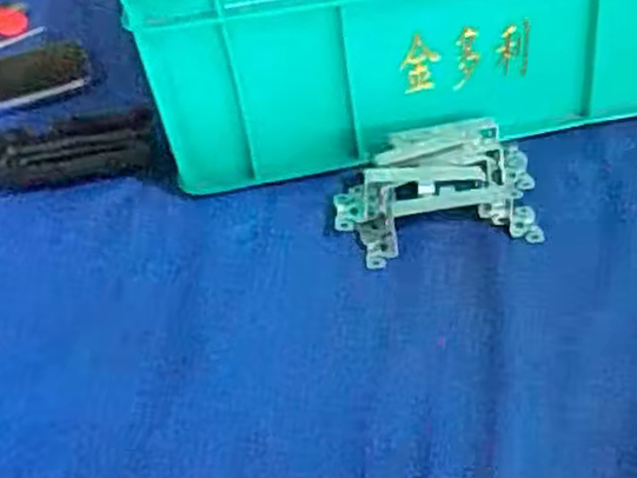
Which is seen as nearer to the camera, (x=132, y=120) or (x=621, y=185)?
(x=621, y=185)

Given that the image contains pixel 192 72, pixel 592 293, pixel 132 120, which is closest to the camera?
pixel 592 293

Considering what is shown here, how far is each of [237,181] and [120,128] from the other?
11.3 centimetres

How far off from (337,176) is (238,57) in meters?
0.10

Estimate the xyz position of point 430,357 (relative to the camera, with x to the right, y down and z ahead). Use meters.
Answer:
(0.064, 0.068, 0.477)

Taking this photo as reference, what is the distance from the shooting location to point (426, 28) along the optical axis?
1.626 ft

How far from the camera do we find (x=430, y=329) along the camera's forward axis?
481 millimetres

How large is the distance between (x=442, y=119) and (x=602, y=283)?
0.512 feet

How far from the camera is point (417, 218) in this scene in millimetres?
495

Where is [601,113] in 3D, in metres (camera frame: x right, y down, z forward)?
(0.191, -0.085, 0.545)

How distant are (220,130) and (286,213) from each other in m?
0.07

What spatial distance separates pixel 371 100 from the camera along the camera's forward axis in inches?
20.83

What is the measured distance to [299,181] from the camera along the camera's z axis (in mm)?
547

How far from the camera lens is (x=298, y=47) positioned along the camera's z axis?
49.8 centimetres

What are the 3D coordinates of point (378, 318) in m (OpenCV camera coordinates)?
(0.036, 0.047, 0.499)

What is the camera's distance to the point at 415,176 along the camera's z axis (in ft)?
1.62

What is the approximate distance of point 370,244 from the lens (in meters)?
0.50

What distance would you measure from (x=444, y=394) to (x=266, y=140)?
195 millimetres

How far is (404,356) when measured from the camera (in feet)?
1.59

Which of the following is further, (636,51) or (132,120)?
(132,120)

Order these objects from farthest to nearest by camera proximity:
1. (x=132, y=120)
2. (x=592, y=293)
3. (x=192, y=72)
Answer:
1. (x=132, y=120)
2. (x=192, y=72)
3. (x=592, y=293)

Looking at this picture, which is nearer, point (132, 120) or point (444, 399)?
point (444, 399)

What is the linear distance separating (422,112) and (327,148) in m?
0.07
